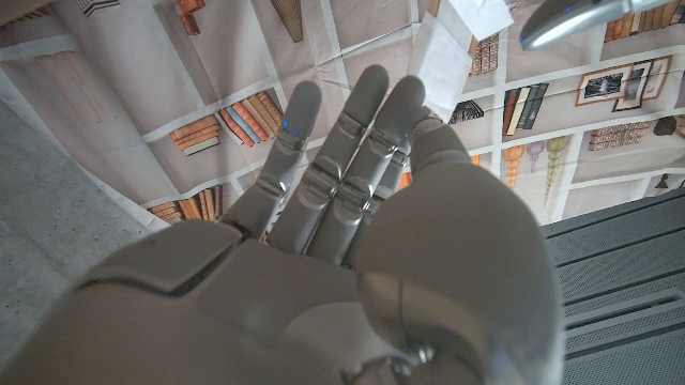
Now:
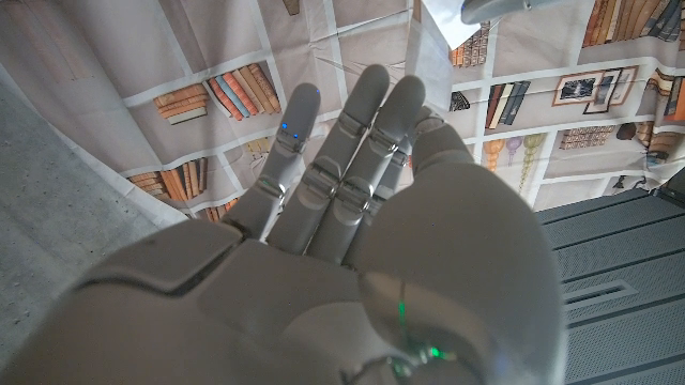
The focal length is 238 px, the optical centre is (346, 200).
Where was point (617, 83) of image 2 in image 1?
[648, 76]
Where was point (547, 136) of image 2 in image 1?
[572, 138]
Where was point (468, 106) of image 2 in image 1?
[482, 114]
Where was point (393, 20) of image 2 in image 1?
[397, 36]
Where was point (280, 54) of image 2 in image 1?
[287, 80]
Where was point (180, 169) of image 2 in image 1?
[197, 197]
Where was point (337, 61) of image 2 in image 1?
[343, 82]
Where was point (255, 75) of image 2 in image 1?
[263, 102]
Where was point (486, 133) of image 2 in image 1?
[504, 140]
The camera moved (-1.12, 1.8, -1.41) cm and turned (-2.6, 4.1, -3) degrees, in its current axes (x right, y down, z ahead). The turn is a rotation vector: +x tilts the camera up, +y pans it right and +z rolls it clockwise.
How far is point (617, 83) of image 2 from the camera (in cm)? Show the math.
Match in image 1: (648, 76)
Lens distortion: small, but non-square pixels can throw off triangulation
Depth ~ 61.7 cm
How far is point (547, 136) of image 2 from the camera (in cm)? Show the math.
Match in image 1: (572, 138)
Lens distortion: small
Without the rotation = (572, 138) rotated by (2.6, -4.1, 3) degrees = (547, 142)
Parallax in y = 142 - 136 = 6 px, too small to triangulate
Depth ~ 67.8 cm
